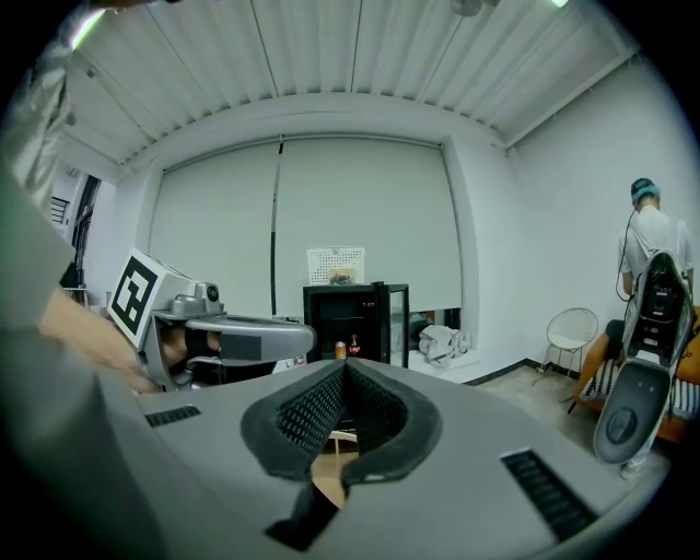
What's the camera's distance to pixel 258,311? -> 51.7 inches
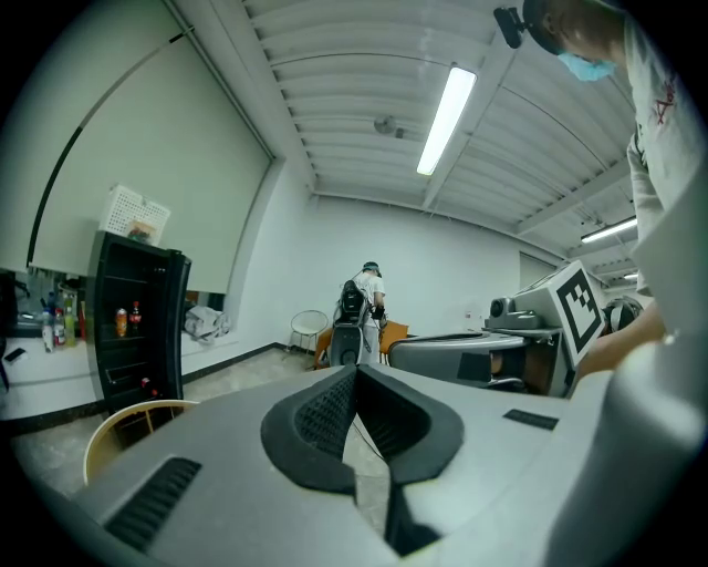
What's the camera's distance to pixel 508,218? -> 93.2 inches
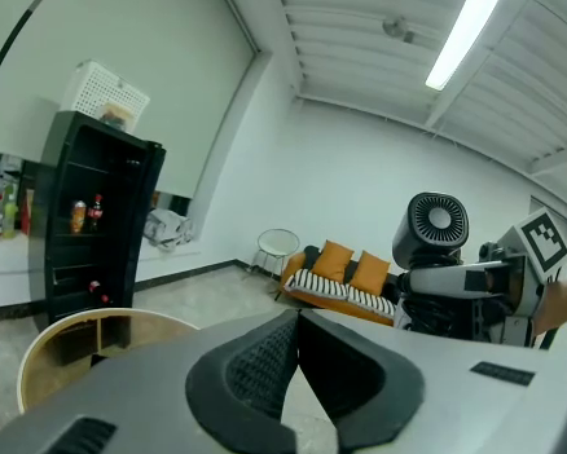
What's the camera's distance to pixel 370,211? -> 95.9 inches
